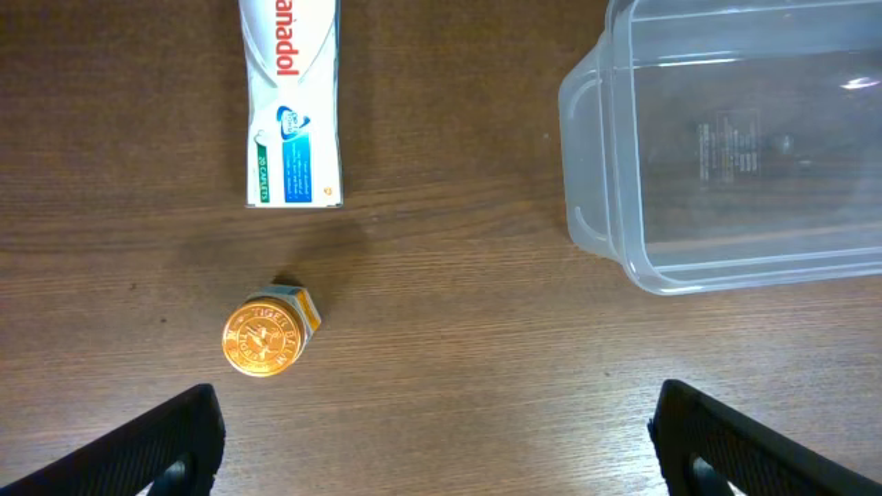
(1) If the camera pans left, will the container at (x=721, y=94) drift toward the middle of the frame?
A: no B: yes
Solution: A: no
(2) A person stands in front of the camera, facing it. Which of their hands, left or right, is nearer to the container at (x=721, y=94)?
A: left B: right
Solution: A: left
